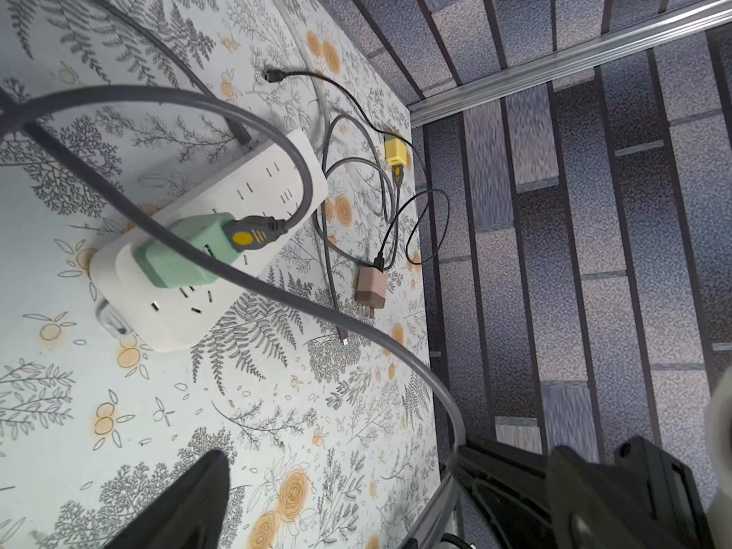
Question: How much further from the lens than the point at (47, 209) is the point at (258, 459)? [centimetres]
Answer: approx. 10.9 cm

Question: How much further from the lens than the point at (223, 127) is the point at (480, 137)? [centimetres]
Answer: approx. 42.9 cm

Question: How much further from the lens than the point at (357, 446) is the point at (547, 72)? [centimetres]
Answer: approx. 22.3 cm

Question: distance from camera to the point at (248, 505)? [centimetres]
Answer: approx. 29.7 cm

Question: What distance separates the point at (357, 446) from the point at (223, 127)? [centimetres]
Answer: approx. 36.3 cm

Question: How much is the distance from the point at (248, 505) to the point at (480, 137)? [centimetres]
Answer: approx. 72.1 cm

